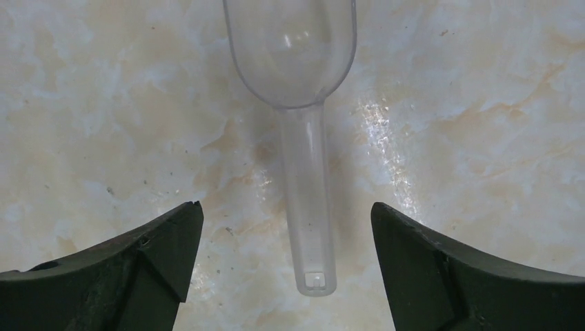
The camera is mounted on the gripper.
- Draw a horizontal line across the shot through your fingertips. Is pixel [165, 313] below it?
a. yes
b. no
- a
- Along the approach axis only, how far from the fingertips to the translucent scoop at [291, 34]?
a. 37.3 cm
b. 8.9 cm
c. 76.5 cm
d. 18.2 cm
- b
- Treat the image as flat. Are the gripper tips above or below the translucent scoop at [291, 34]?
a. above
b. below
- b
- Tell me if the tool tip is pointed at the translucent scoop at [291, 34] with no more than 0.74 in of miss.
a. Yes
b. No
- b
